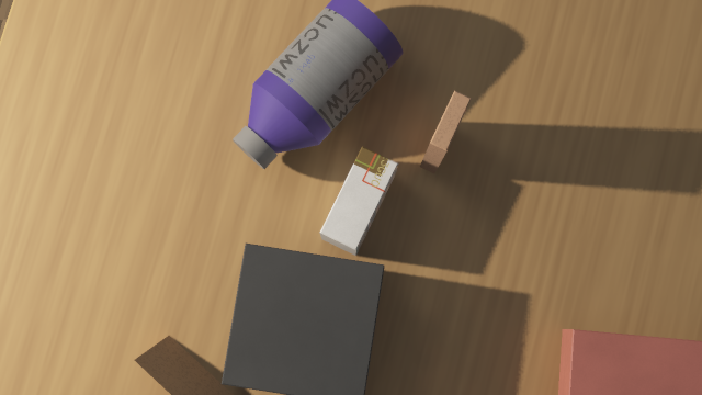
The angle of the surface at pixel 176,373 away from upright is 24 deg.
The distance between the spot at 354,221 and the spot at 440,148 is 0.079 m.
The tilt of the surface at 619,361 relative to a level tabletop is 0 deg.
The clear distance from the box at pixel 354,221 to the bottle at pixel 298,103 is 0.025 m.
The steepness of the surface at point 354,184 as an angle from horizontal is 0 deg.
